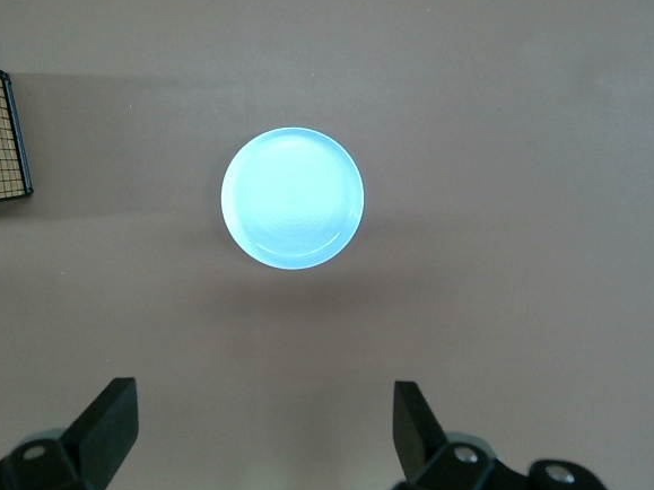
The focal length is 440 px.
1. I'm curious how wide the plate is. (in inches) Tell me briefly.
I'd say 7.3 inches.
